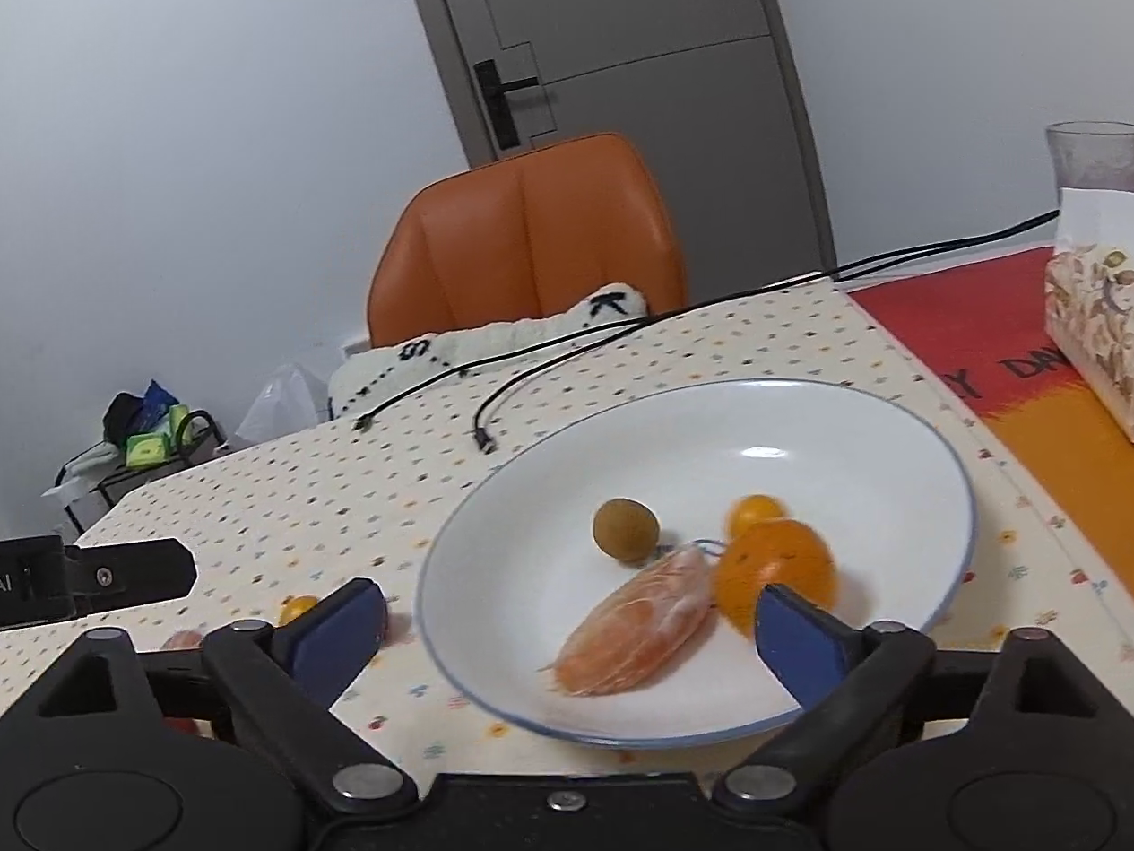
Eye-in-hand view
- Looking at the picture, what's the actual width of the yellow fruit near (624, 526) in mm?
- 29 millimeters
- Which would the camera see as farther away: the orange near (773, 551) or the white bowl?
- the white bowl
